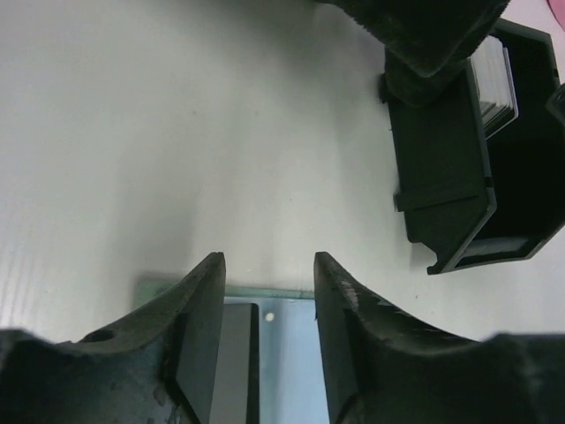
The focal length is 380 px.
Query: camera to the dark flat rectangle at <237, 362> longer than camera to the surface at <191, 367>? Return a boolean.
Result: True
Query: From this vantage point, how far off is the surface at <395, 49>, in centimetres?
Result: 17.0 centimetres.
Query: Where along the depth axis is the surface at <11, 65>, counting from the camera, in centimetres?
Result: 19.1 centimetres.
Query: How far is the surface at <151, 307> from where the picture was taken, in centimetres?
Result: 9.0 centimetres.
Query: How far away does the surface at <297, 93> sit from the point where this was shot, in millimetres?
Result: 276 millimetres.
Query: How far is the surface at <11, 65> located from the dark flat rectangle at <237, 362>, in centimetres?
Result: 19.7 centimetres.
